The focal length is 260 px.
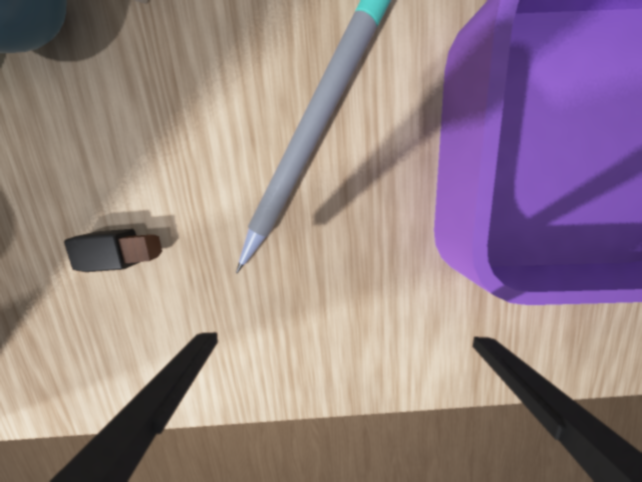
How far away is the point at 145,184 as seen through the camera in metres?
0.132

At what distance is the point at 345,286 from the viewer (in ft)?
0.472

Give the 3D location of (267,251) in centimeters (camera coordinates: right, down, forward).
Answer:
(-2.9, 0.6, 13.9)

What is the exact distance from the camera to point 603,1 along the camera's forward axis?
0.106m

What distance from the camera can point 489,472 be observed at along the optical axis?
1.084 meters

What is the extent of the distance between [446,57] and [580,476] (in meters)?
1.776

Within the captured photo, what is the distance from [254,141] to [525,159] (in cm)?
13.2

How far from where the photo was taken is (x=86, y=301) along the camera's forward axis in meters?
0.146

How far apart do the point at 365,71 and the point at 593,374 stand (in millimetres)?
217

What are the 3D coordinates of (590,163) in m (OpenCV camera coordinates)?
(0.131, -0.038, 0.126)

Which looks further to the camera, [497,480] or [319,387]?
[497,480]

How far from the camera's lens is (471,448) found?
1056 mm

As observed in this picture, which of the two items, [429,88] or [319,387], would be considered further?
[319,387]

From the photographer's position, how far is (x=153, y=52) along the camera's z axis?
119 millimetres

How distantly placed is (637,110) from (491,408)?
49.32 inches

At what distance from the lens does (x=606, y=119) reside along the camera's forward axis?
12.2 cm
